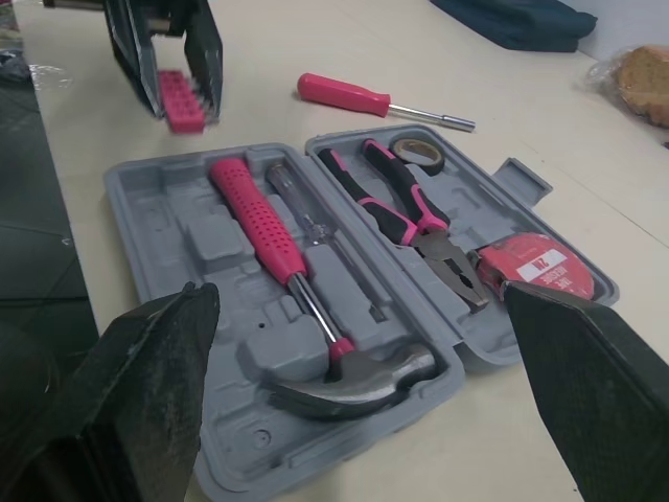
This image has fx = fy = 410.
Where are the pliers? The pliers are in the open grey tool case.
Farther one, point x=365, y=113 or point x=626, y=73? Point x=626, y=73
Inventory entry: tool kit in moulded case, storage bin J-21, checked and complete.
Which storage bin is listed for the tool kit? Bin J-21
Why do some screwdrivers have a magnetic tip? A magnetic tip holds a steel screw in place so it is less likely to fall while being driven.
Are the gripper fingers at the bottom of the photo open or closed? The gripper is open, with a wide gap between its two fingers.
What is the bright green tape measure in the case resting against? The tape measure is red, not green.
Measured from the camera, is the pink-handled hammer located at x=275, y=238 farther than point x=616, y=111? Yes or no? No
